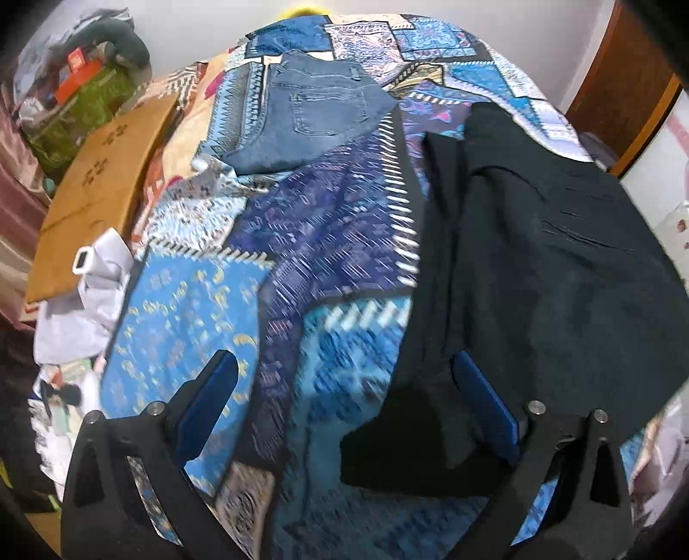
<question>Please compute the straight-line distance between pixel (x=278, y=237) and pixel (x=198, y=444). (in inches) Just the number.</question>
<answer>7.3</answer>
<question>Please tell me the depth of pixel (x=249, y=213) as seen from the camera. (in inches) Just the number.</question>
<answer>9.8</answer>
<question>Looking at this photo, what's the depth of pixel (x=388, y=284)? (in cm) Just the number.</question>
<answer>14.2</answer>
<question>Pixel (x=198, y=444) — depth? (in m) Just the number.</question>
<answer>0.062</answer>
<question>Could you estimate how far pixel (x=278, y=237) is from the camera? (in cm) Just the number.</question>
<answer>22.6</answer>
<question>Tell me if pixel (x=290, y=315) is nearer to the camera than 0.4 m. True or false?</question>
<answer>true</answer>
